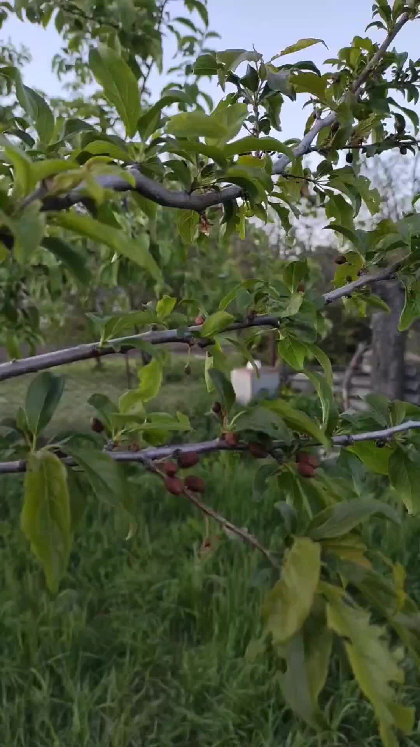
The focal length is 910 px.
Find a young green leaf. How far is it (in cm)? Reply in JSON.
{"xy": [47, 514], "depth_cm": 54.1}
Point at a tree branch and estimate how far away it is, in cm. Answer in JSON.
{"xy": [209, 196], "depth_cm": 58.3}
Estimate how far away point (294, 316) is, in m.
0.624
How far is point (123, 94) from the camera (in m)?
0.559
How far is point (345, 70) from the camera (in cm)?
69.4
